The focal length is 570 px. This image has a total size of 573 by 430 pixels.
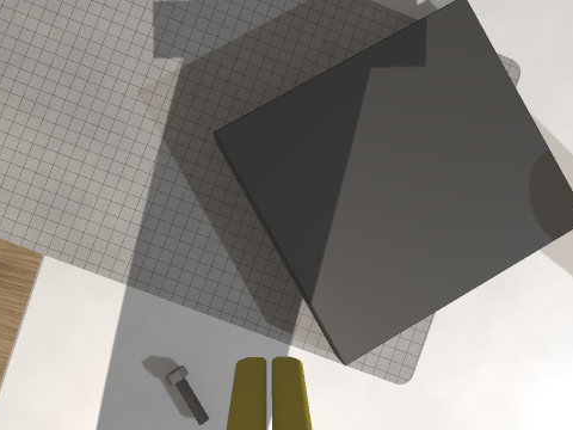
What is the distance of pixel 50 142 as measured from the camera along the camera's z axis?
360 millimetres

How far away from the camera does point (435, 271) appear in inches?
13.73

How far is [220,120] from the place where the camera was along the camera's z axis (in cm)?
37.2

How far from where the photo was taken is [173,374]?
35.2cm

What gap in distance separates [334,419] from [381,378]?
4.1cm

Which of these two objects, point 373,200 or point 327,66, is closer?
point 373,200

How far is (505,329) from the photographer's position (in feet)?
1.27

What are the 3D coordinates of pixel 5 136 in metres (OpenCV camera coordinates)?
(-0.179, -0.050, 0.357)

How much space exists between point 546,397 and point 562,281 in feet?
0.26

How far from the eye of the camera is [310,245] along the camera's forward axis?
1.120ft

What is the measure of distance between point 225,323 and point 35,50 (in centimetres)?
21.4

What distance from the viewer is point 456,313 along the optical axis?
0.39m

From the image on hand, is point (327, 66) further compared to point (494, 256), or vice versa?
point (327, 66)

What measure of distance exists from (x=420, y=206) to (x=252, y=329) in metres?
0.13

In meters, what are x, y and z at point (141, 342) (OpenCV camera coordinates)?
(-0.093, 0.082, 0.363)

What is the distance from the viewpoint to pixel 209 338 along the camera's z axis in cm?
36.7

